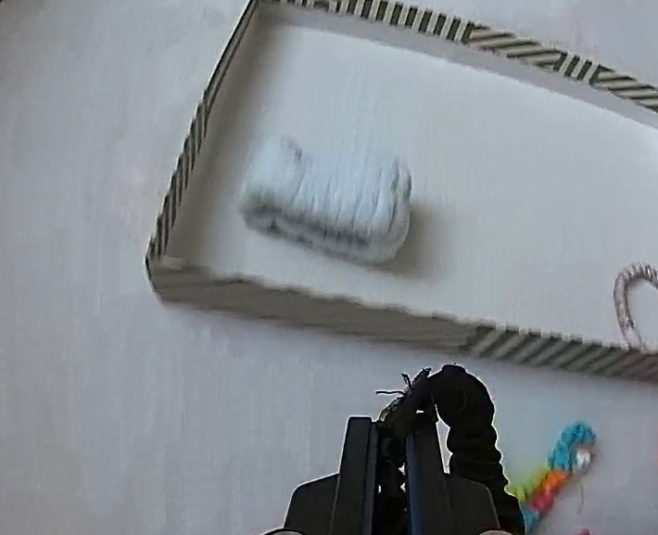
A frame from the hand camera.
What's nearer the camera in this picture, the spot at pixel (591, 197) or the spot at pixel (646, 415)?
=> The spot at pixel (646, 415).
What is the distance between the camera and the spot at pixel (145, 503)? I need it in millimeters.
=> Approx. 215 mm.
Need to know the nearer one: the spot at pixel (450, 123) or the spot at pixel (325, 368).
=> The spot at pixel (325, 368).
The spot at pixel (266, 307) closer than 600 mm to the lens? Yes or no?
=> Yes.
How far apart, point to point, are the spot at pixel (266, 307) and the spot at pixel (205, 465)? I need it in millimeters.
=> Approx. 74 mm.
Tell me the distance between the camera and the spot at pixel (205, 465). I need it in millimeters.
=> Approx. 227 mm.
